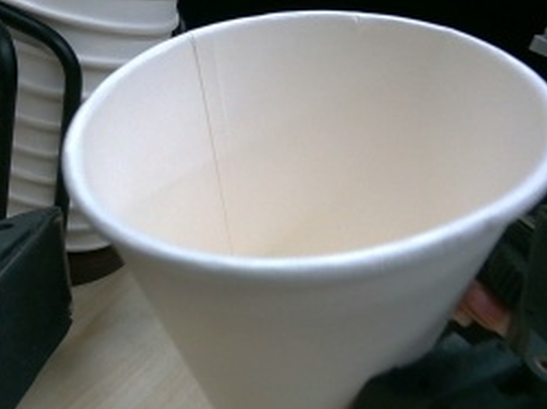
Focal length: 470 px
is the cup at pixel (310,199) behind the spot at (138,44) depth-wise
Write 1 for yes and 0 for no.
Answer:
0
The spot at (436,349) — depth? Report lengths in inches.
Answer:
4.3 in.
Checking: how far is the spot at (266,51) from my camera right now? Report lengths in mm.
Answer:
114 mm.
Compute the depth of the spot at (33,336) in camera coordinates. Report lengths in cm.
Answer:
7.4 cm.
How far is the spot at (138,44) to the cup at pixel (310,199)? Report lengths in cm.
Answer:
10.1 cm.
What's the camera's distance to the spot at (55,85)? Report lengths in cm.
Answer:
17.5 cm.
